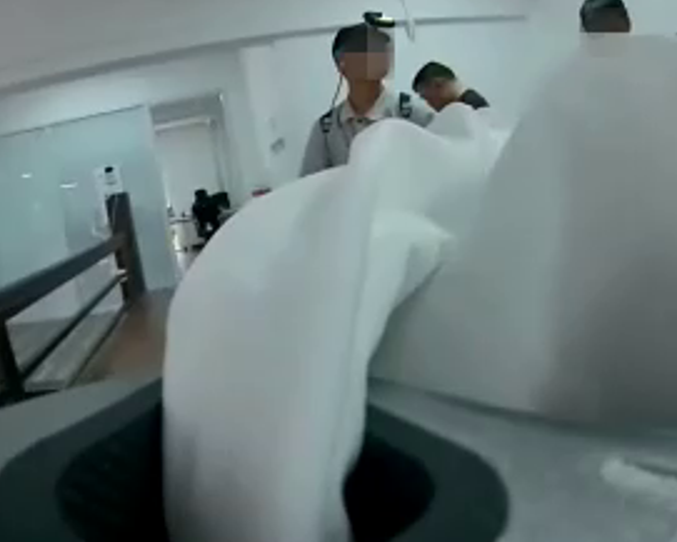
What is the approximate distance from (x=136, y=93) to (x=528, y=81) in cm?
386.3

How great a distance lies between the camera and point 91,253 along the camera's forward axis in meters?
1.481

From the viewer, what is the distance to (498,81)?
9.465 ft

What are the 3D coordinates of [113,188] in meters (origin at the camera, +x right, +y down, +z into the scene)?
(-1.434, -0.493, 2.093)

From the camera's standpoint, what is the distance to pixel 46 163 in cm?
322.2

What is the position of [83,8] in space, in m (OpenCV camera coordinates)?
(-1.600, -1.687, 1.672)

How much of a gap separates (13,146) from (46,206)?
83.0 centimetres

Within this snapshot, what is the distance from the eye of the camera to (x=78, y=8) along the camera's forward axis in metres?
1.660

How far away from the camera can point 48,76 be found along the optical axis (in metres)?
1.719

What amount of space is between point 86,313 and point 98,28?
1.881 m

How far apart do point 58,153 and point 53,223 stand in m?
0.820

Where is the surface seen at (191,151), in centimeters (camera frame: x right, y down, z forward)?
(-243.4, -198.4, 575.4)

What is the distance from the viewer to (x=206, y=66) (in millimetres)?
3452

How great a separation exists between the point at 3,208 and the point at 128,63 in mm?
2838

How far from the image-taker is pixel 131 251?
212.4cm

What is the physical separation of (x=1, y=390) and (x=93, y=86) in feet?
12.207

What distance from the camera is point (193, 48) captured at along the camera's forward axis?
200.8 centimetres

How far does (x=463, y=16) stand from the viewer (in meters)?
2.560
